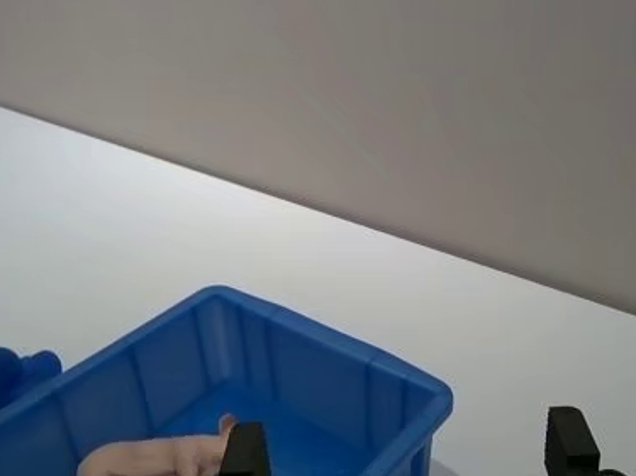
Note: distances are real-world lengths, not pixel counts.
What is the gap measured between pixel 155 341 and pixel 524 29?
1.088 feet

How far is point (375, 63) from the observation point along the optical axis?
1.860ft

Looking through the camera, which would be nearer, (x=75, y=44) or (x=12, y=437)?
(x=12, y=437)

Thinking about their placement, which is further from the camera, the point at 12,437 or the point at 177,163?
the point at 177,163

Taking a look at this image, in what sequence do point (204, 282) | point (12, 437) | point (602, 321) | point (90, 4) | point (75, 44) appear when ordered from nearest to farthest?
point (12, 437) < point (602, 321) < point (204, 282) < point (90, 4) < point (75, 44)

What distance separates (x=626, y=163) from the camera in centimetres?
46.6

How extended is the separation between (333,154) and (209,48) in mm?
168

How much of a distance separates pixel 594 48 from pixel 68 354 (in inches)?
16.96

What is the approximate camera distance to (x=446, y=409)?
0.324 metres

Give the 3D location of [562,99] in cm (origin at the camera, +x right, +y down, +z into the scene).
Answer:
(17.9, -10.2, 47.8)

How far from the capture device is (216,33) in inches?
26.14

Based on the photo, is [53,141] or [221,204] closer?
[221,204]

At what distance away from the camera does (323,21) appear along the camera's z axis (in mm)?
583

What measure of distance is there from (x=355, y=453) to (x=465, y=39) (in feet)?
1.038

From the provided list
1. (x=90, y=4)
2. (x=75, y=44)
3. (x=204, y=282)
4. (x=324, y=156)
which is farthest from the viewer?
(x=75, y=44)

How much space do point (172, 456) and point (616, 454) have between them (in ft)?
0.848

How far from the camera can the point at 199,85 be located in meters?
0.709

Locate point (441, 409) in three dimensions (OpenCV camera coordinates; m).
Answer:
(0.061, 0.085, 0.323)

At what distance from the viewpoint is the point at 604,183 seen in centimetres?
48.1

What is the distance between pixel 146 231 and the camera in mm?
645

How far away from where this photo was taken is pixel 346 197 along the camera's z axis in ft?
2.119

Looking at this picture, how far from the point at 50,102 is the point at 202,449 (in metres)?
0.663

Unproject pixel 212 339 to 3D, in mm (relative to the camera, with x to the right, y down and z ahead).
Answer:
(-66, 65, 431)
